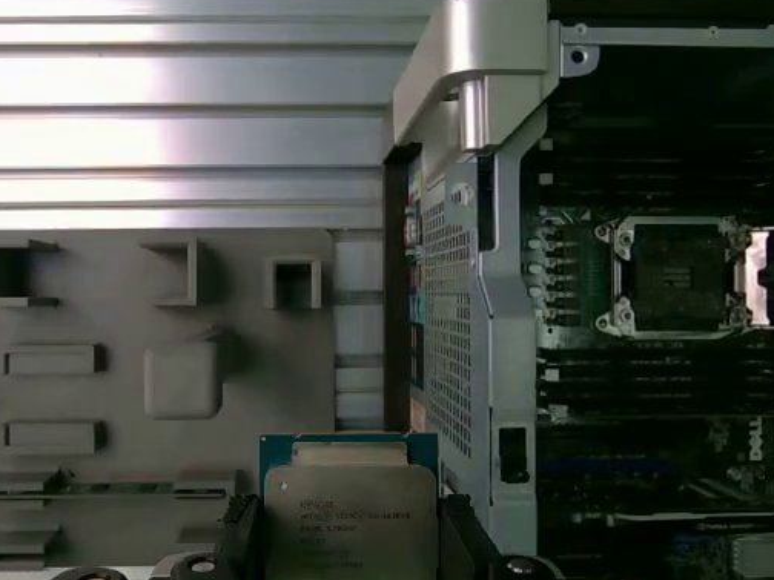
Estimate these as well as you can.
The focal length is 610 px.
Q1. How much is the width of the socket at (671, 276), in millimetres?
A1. ~59 mm.

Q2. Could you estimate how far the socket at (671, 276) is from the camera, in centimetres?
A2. ~37.1 cm.

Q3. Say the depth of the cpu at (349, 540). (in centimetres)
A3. ~14.8 cm.

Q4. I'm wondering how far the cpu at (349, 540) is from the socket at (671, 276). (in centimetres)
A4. ~31.4 cm.

